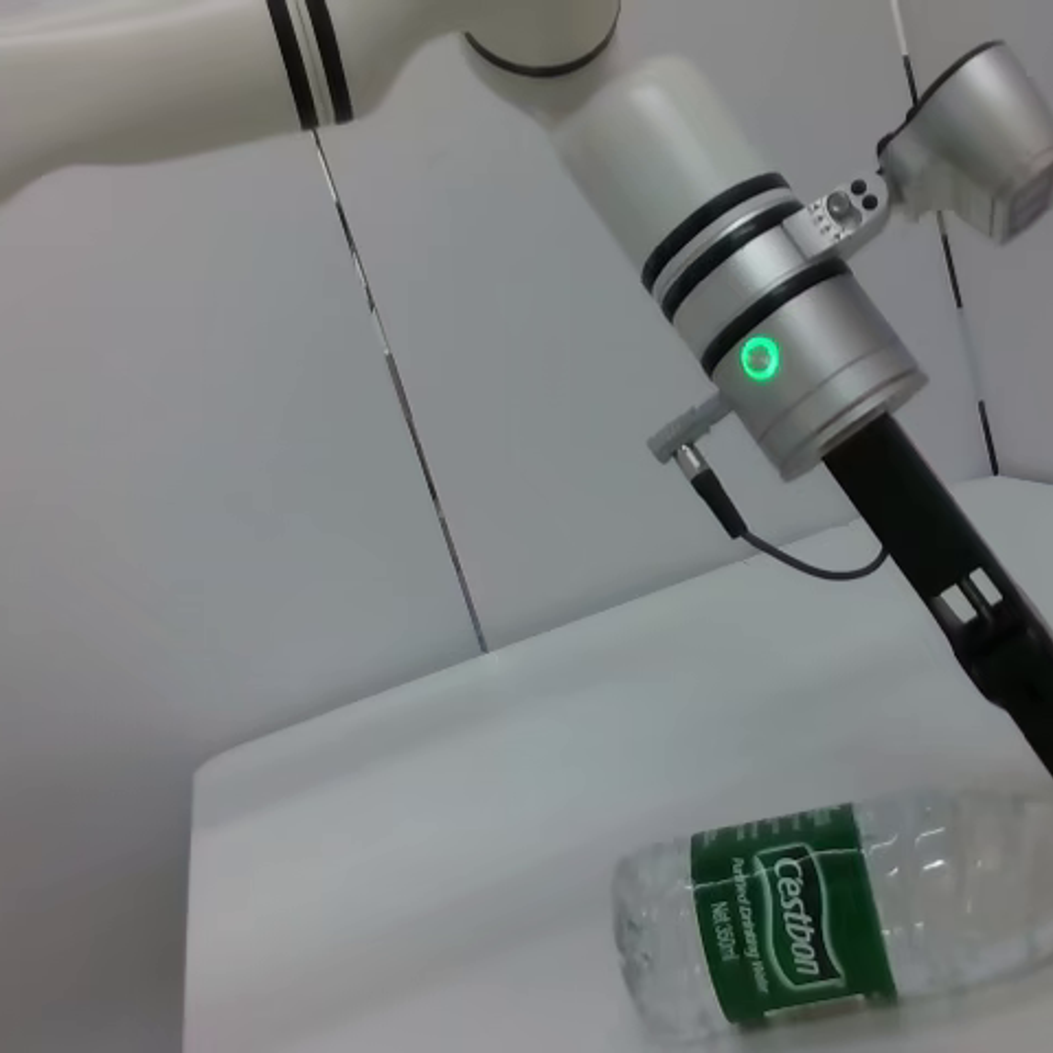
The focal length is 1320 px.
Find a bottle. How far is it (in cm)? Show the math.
Pixel: (907, 893)
Edge pixels: (882, 797), (919, 995)
Size in the image = sqrt((919 - 882)**2 + (995 - 797)**2) = 201 px
Actual size ~ 6.0 cm
Distance from the camera = focal length * actual size / size in the image = 1320 * 6.0 / 201 = 39.4 cm
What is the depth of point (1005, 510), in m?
0.904
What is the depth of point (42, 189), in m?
0.806
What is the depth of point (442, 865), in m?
0.623
